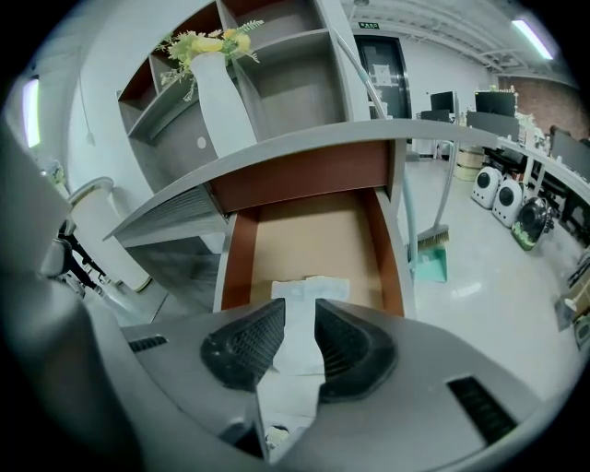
Camera distance of the open desk drawer at [317, 230], in cm? Don't guess: give can't see it if it isn't shown.
20.0 centimeters
Point [289, 122] and point [311, 154]: which one is nearer to the camera?
Point [311, 154]
Depth to point [373, 166], please. In cm, please.
11.8 centimeters
